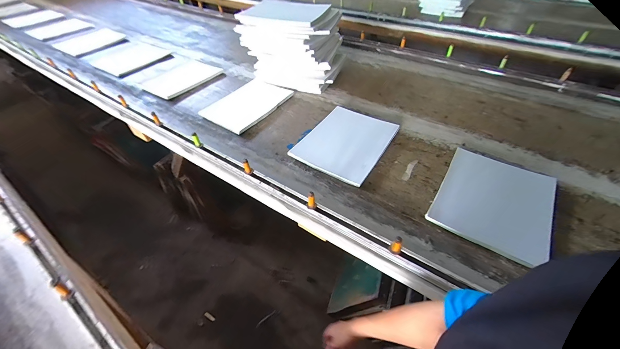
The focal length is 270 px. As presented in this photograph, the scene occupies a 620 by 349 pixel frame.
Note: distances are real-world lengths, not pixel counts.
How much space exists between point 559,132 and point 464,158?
0.380 m

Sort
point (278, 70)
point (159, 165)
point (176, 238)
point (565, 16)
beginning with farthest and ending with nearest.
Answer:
1. point (565, 16)
2. point (176, 238)
3. point (159, 165)
4. point (278, 70)

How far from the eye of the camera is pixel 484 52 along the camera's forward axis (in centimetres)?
142.4

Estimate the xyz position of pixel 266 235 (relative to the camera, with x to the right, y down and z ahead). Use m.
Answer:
(-0.234, 0.325, 1.426)

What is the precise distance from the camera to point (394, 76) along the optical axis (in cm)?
106.7

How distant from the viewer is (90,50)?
1.359m

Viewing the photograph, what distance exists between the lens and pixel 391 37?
5.212 ft

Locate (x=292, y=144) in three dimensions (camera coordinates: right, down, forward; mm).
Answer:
(-53, -89, 781)

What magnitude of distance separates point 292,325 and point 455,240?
3.180 feet

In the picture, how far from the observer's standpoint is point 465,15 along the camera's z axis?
1623 mm

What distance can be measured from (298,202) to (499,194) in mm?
481

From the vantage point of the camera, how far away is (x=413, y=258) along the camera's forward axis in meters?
0.494

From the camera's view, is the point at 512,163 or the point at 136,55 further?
the point at 136,55

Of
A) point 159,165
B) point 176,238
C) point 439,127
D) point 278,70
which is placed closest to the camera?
point 439,127

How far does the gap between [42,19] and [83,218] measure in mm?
1272

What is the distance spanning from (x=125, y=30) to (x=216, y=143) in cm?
125.7

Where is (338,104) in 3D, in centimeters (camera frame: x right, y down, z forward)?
(9.7, -24.3, 91.8)

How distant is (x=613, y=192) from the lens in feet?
2.074

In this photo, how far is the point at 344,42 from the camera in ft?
4.171

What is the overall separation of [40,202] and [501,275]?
2411mm

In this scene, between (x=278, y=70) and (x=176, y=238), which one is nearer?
(x=278, y=70)

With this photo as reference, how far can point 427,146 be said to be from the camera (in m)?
0.759

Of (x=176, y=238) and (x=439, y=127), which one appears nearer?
(x=439, y=127)
